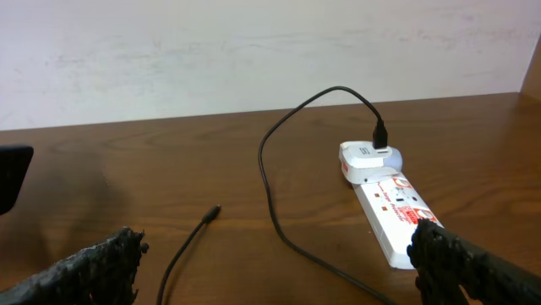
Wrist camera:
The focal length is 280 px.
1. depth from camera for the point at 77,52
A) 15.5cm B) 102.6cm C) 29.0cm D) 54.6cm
D
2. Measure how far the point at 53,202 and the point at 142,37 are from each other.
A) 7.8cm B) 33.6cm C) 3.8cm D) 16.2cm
B
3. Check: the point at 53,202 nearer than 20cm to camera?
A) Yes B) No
B
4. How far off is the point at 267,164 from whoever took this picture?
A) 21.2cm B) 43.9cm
B
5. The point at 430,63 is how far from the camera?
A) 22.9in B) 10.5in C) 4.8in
A
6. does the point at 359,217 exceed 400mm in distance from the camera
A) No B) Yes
A
